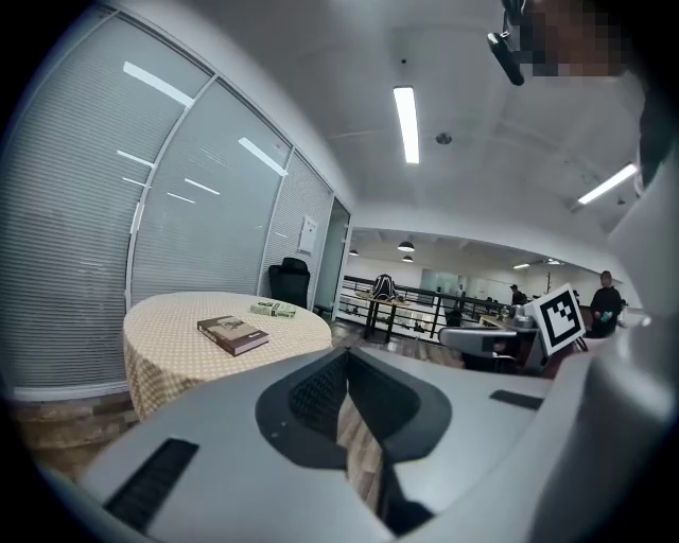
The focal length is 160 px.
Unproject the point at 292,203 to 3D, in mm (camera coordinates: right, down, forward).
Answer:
(-576, -789, 1735)

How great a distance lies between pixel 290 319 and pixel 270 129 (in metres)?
1.743

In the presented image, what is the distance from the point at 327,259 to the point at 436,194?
8.448 feet

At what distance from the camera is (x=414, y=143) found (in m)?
1.614

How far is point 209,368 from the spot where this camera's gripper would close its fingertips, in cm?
44.8

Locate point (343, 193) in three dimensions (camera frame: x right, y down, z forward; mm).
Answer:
(24, -1433, 2789)

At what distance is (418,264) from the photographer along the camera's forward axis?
162.80 inches

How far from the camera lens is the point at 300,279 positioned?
70.92 inches

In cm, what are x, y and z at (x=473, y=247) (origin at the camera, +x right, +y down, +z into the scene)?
(355.0, -62.8, 358.6)

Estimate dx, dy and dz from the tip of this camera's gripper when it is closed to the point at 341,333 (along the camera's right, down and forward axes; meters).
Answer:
(-0.022, 1.017, 2.513)

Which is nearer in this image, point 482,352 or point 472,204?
point 482,352

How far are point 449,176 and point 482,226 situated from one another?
111.3 cm

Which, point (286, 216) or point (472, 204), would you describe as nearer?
point (286, 216)

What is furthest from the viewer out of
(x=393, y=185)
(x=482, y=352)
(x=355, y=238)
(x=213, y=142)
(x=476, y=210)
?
(x=355, y=238)

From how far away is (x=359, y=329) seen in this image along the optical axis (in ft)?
9.827

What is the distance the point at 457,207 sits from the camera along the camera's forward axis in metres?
2.577

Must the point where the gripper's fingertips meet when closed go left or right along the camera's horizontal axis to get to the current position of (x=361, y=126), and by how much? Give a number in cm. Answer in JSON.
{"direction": "right", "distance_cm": 26.8}

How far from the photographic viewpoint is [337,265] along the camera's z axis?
3.306m

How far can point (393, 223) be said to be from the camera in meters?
3.043

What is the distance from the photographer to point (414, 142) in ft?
5.230

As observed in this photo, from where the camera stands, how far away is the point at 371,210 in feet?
10.668

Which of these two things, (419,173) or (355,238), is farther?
(355,238)

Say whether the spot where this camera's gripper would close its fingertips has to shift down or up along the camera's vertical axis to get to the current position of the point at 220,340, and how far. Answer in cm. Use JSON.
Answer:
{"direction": "down", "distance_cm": 17.1}

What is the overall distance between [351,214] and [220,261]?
9.020 feet

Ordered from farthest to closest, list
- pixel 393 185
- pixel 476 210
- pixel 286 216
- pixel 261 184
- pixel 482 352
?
pixel 393 185, pixel 476 210, pixel 286 216, pixel 261 184, pixel 482 352

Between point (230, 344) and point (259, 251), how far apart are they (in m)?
1.214

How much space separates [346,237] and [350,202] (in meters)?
0.734
